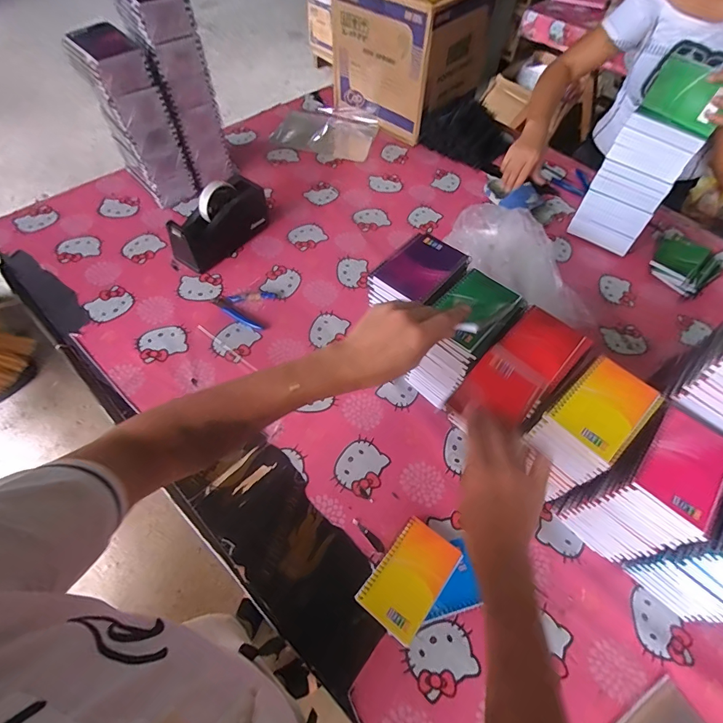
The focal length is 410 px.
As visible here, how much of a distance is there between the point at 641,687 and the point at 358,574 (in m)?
0.368

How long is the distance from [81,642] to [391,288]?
486 mm

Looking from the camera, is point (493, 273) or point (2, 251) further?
point (2, 251)

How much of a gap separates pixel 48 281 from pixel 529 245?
90.7cm

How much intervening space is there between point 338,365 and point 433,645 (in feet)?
1.238

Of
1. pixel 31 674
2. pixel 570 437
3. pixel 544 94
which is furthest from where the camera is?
pixel 544 94

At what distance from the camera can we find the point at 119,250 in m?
0.856

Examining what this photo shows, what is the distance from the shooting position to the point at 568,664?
0.497 meters

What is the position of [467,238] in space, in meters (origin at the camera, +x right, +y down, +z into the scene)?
(0.212, -0.243, 0.808)

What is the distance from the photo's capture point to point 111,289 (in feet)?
2.633

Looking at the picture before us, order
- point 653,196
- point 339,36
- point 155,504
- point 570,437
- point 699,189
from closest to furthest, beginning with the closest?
1. point 570,437
2. point 653,196
3. point 339,36
4. point 155,504
5. point 699,189

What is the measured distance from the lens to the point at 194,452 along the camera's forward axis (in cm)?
39.3

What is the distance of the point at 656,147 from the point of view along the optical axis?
768mm

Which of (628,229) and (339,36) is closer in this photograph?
(628,229)

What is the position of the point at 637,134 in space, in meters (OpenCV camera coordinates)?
(0.526, -0.431, 0.772)

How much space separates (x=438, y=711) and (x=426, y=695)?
20 mm

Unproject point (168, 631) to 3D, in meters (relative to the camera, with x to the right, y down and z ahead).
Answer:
(-0.126, 0.177, 0.267)

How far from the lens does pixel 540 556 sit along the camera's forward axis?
1.835ft

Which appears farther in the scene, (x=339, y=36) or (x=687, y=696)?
(x=339, y=36)

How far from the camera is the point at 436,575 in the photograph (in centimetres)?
52.8

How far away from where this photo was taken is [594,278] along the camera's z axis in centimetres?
87.2

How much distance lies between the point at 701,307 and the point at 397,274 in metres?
0.690

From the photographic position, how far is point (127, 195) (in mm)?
980
